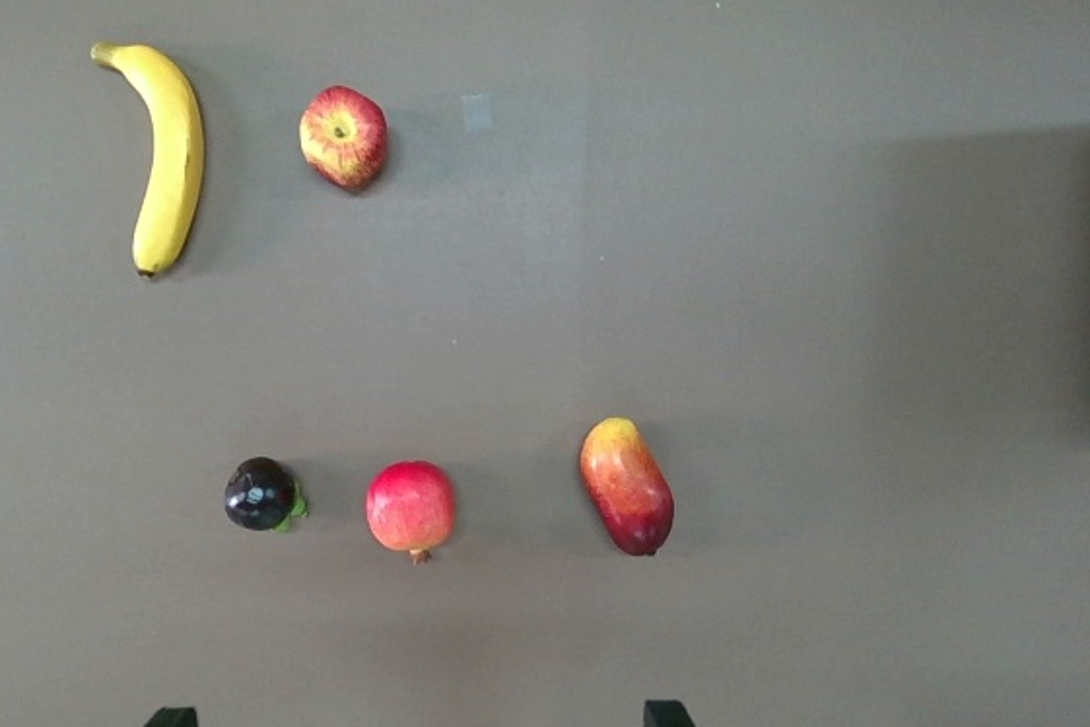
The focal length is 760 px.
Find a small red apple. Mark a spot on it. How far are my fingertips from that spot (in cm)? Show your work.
Where the fingertips would meet: pixel (427, 720), depth ≈ 16.4 cm
Small red apple: pixel (340, 125), depth ≈ 58.0 cm
Ahead = object depth - fingertip depth = 58.0 - 16.4 = 41.6 cm
Right of the fingertips ≈ -9.3 cm
Down from the fingertips ≈ -30.2 cm
Total distance = √(ahead² + right² + down²) = √(41.6² + (-9.3)² + (-30.2)²) = 52.2 cm
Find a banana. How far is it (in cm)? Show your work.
Location: (171, 193)
Edge pixels: (137, 45), (180, 250)
Span in pixels = √((180 - 137)² + (250 - 45)²) = 209 px
True span ≈ 16.5 cm
Distance = focal length × true span / span in pixels = 760 × 16.5 / 209 = 60.0 cm
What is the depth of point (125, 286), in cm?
65.8
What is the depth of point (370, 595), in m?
0.697
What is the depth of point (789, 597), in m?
0.691
